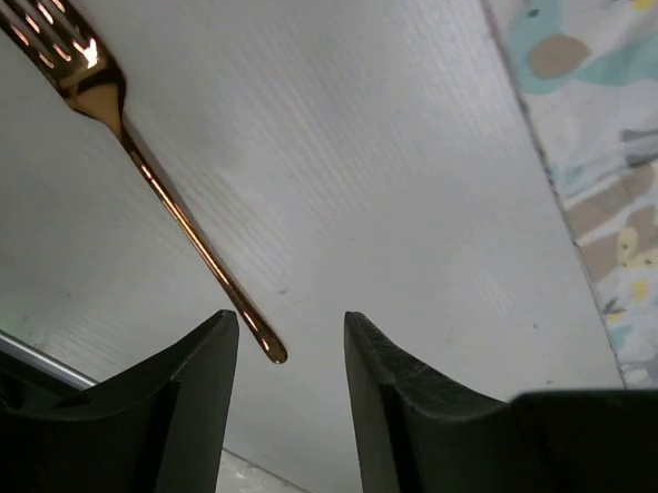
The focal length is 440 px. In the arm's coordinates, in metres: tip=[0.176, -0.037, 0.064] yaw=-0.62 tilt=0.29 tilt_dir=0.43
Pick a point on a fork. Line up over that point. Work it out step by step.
Fork: pixel (46, 26)
Going straight down, the gripper lands at: (271, 228)
Error right in the image ~ -0.067 m
Error up in the image ~ 0.084 m
Image right, in the arm's axes = (cos(yaw), sin(yaw)) = (cos(-0.62), sin(-0.62)) = (0.814, -0.581)
Image up, in the arm's axes = (-sin(yaw), cos(yaw)) = (0.581, 0.814)
Move = error right * image right + error up * image up = -0.067 * (0.814, -0.581) + 0.084 * (0.581, 0.814) = (-0.006, 0.107) m
Target = tip + move = (0.176, -0.037) + (-0.006, 0.107) = (0.170, 0.070) m
Distance to move = sqrt((-0.006)**2 + 0.107**2) = 0.107 m
Already lined up (within 0.02 m)? 0.107 >= 0.02, so no
